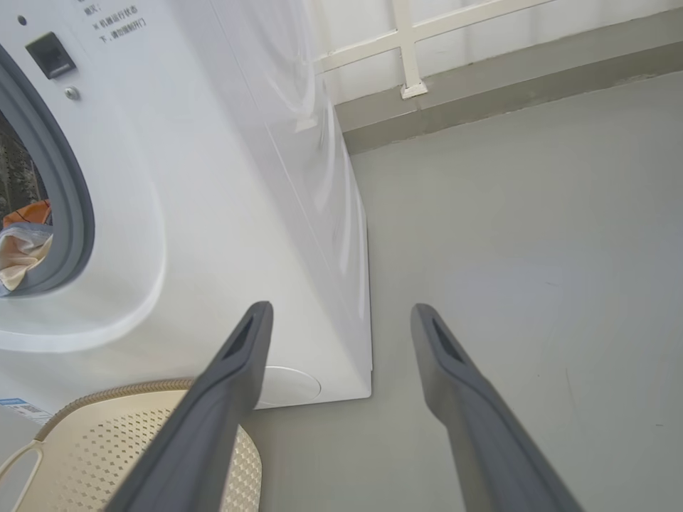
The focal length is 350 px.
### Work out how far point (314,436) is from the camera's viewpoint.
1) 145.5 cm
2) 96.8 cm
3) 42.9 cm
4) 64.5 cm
3)

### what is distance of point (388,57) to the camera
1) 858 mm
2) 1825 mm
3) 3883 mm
1)

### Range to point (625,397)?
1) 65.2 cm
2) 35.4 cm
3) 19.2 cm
2)

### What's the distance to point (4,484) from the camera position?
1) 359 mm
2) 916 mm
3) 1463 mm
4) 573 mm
1)

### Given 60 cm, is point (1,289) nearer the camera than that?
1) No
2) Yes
2)

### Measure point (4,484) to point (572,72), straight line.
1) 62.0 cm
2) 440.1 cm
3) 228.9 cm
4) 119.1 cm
4)

